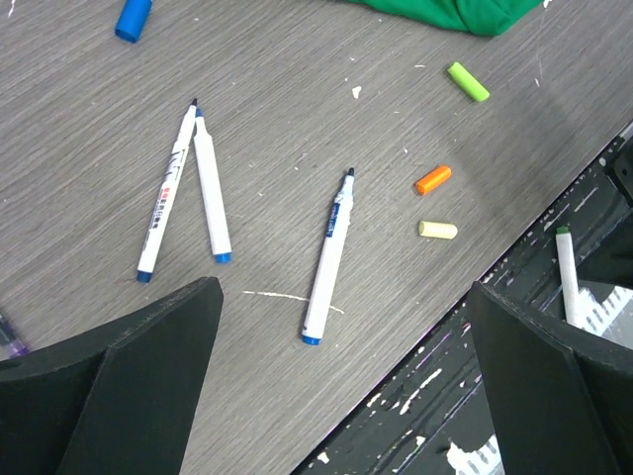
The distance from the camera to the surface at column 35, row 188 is 0.29m.
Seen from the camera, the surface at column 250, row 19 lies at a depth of 0.33m.
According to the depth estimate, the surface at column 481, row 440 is 0.35m from the camera.
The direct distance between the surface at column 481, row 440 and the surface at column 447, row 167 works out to 0.23m.
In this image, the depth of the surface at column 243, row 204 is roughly 0.32m.
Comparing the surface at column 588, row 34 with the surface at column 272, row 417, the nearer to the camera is the surface at column 272, row 417.
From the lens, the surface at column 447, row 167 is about 0.35m away.
